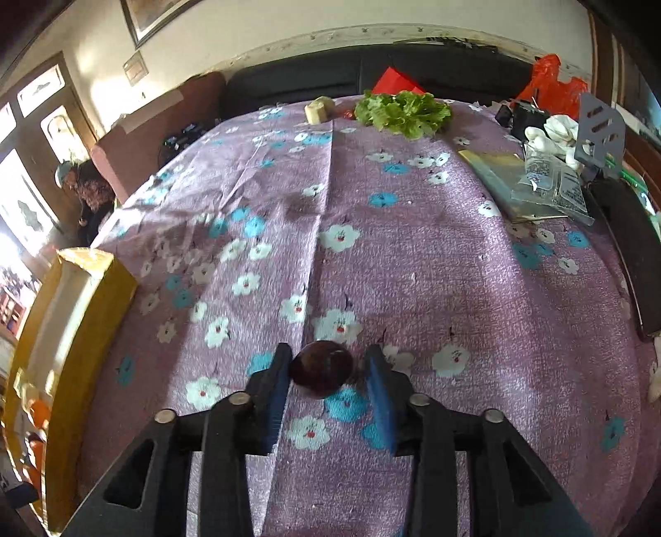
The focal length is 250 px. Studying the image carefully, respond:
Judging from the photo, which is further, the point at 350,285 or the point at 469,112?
the point at 469,112

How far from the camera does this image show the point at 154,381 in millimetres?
136

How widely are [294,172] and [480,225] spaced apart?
185mm

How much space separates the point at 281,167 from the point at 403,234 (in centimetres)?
16.7

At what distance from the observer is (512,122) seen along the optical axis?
23.0 centimetres

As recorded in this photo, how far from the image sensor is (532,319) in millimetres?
101

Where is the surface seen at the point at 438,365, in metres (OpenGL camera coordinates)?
(0.056, -0.040, -0.113)

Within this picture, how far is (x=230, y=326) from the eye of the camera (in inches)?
5.87

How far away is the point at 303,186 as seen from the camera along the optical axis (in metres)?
0.22

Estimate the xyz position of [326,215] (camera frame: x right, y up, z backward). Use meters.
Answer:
(0.000, 0.053, -0.188)

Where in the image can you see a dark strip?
(627, 252)

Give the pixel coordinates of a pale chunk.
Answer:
(319, 110)

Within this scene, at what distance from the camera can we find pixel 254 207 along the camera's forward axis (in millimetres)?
216

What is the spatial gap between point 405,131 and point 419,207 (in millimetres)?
109

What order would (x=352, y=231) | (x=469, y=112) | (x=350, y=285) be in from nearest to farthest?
(x=350, y=285)
(x=352, y=231)
(x=469, y=112)

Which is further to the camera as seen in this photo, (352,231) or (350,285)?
(352,231)

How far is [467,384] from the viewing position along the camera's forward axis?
10.4 centimetres

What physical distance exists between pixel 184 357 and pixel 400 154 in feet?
0.87

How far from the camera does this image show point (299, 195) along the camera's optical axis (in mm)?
214
